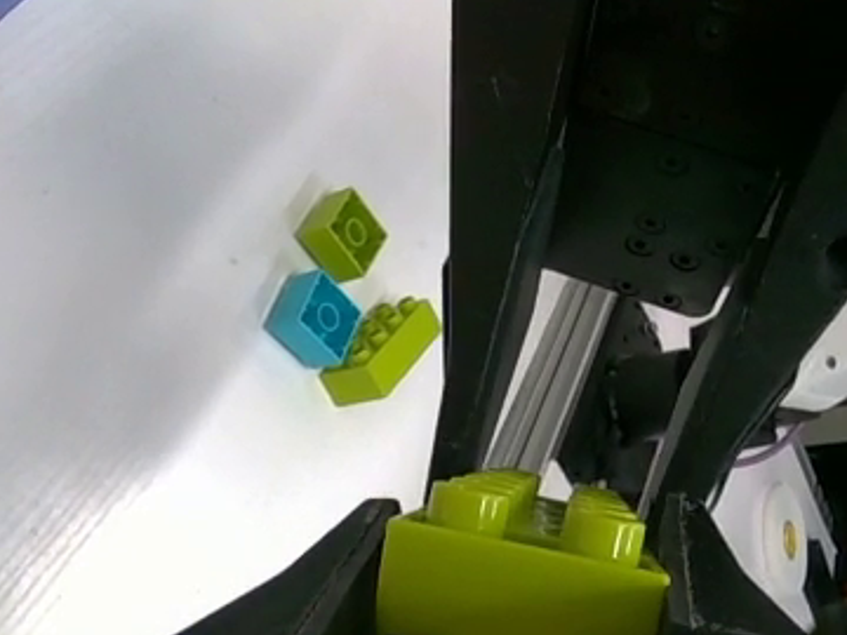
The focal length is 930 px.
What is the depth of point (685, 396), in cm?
16.9
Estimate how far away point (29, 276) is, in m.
0.325
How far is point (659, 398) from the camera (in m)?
0.653
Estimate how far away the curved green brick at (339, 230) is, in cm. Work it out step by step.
True size ≈ 3.7 cm
Edge pixels: (315, 206), (370, 261)
Apparent size = √((370 - 315)² + (261 - 206)²) = 78 px
Distance from the camera = focal length × true size / apparent size = 930 × 3.7 / 78 = 44.1 cm
